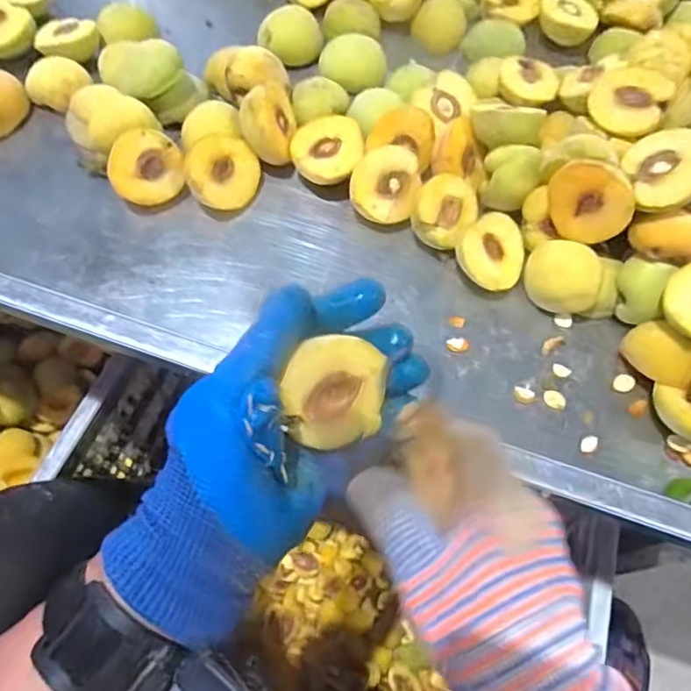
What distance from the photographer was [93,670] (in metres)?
0.215

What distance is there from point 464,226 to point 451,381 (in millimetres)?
125

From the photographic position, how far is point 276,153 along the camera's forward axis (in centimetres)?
48.0

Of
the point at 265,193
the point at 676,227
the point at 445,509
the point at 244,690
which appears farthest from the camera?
the point at 265,193

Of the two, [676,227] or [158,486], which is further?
[676,227]

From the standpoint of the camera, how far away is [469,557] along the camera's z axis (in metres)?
0.219

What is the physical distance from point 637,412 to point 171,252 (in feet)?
1.231

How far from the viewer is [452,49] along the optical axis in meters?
0.591

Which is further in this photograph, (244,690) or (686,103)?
(686,103)

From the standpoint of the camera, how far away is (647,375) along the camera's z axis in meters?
0.417

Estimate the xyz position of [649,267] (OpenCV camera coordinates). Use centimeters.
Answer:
(22.1, -5.6, 41.7)

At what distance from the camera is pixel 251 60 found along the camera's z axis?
503 millimetres

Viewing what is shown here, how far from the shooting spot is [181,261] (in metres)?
0.461

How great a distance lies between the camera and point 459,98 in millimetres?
504

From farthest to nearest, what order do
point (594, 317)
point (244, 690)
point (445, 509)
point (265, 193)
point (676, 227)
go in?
1. point (265, 193)
2. point (594, 317)
3. point (676, 227)
4. point (445, 509)
5. point (244, 690)

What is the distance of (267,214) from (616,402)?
12.41 inches

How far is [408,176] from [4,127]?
1.179 feet

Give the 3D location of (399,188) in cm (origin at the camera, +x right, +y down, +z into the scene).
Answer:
(4.4, -12.7, 46.7)

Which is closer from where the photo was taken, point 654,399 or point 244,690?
point 244,690

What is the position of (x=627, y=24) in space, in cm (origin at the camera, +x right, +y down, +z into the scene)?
(28.9, -33.0, 59.0)

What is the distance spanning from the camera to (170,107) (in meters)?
0.508

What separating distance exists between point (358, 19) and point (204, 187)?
26.8 cm

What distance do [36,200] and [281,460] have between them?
37.4 cm
